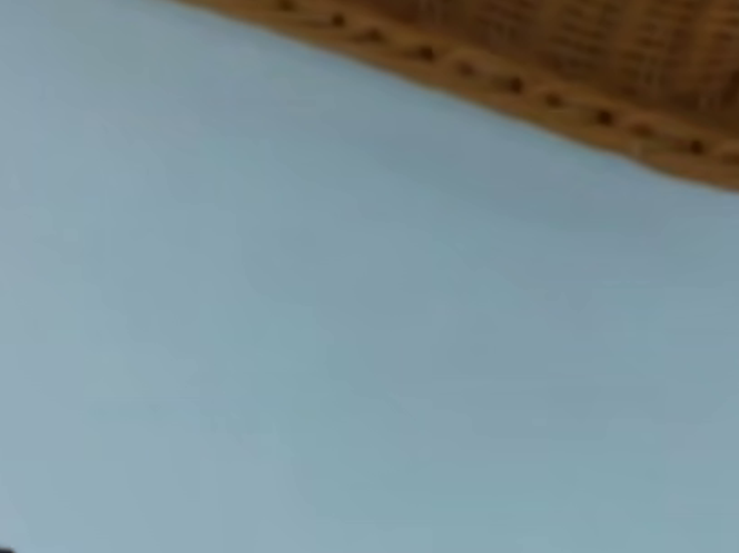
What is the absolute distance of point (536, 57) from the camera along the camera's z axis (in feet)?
1.137

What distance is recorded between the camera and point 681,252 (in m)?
0.359

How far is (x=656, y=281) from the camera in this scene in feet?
1.174

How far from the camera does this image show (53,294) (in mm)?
360

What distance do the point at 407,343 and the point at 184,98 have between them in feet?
0.355

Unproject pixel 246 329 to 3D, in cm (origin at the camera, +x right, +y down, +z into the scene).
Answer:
(-4.0, 1.7, 35.8)

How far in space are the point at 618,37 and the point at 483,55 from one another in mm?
76

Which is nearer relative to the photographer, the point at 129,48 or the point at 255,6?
the point at 255,6

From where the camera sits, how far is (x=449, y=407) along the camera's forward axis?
0.354m

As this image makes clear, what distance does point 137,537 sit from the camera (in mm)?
353

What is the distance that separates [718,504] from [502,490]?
0.071 metres

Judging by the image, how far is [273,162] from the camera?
0.363 meters

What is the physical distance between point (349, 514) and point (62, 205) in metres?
0.136

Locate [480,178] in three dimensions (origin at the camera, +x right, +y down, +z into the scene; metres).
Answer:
(0.037, -0.032, 0.361)

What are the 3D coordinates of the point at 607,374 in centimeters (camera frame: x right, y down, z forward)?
(7.8, 3.2, 35.5)

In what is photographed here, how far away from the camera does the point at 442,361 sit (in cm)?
35.6

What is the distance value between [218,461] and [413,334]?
0.075 metres

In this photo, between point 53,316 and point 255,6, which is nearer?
point 255,6

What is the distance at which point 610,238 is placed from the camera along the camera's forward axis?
35.9 centimetres

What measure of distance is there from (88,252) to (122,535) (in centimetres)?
9.2

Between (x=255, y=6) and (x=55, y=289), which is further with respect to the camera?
(x=55, y=289)
